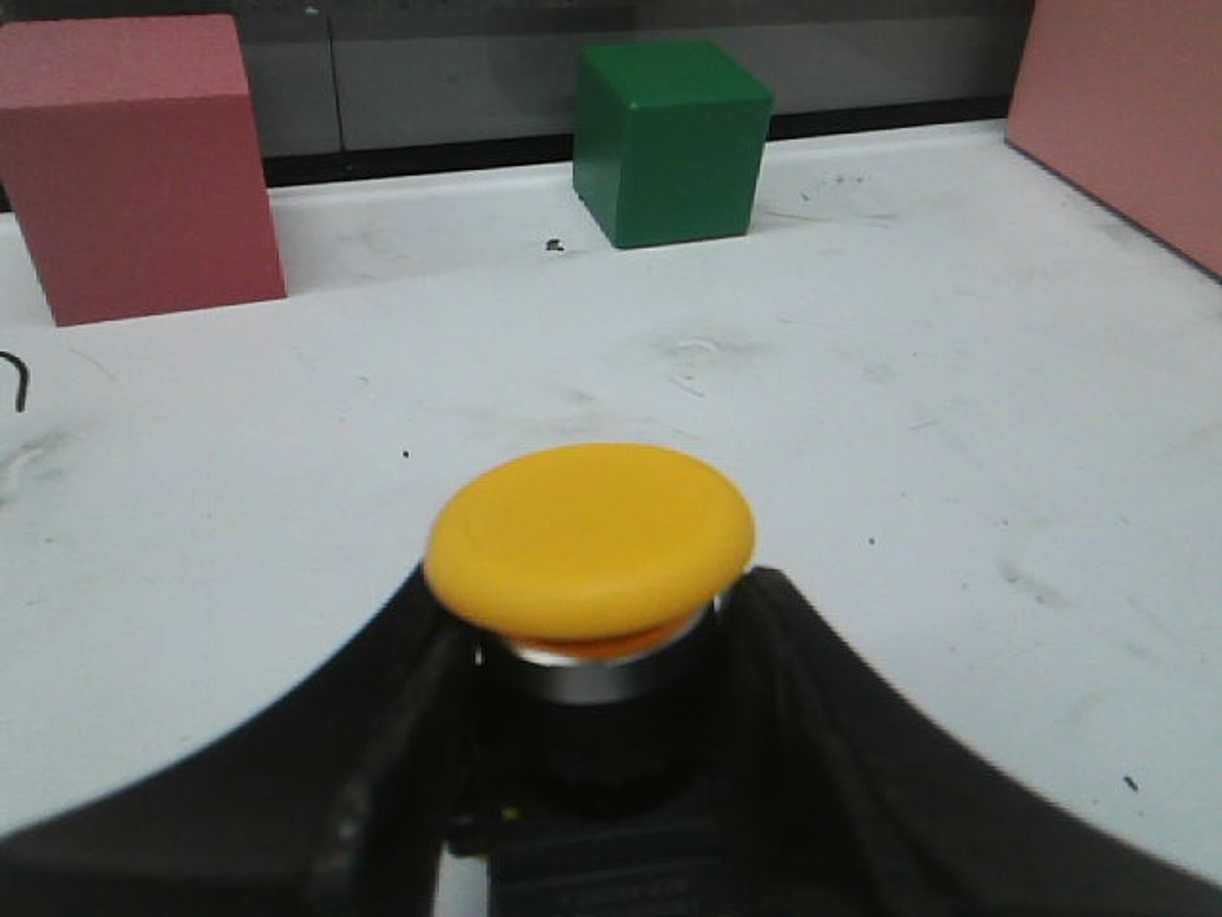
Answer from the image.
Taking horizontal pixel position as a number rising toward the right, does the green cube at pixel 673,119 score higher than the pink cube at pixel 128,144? Yes.
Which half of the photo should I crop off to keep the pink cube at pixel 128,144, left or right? Right.
